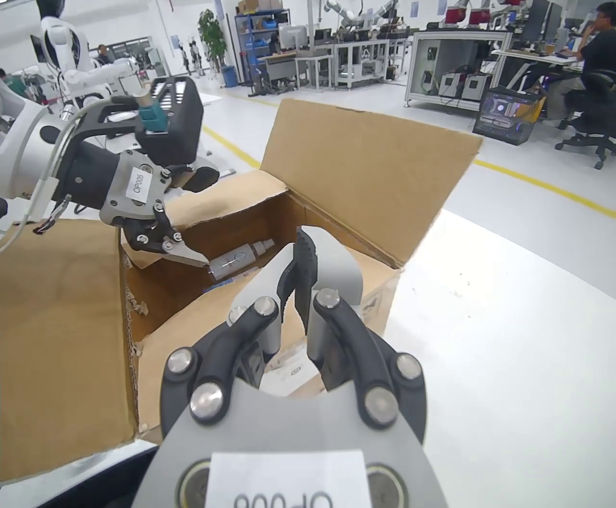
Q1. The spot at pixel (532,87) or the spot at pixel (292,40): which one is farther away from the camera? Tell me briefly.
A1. I'd go with the spot at pixel (292,40).

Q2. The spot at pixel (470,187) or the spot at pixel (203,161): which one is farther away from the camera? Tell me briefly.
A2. I'd go with the spot at pixel (470,187).

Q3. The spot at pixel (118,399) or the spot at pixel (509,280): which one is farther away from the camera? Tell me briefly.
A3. I'd go with the spot at pixel (509,280).

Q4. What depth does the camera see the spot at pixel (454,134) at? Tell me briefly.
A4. The spot at pixel (454,134) sits about 18.4 cm away.

